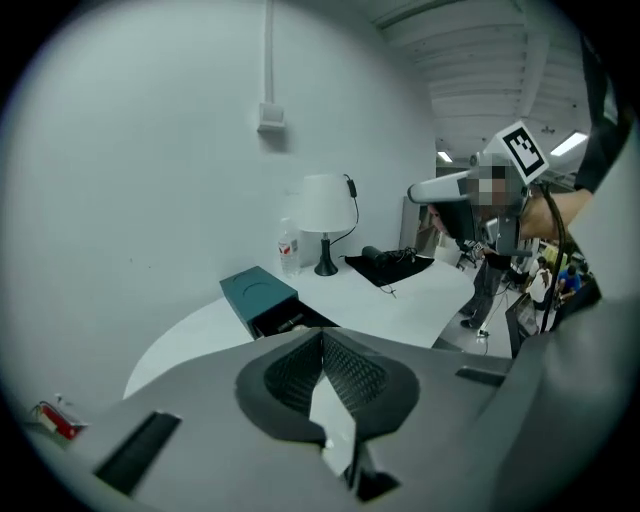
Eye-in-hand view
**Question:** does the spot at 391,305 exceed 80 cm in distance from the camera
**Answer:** Nope

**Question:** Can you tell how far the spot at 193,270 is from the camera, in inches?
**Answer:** 16.3 in

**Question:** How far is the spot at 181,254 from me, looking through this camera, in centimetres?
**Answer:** 38.1 cm

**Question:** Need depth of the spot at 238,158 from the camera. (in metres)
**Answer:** 0.401 m

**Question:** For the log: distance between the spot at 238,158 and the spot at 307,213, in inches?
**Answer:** 11.5 in

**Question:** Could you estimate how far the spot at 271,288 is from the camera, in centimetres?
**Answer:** 42.1 cm

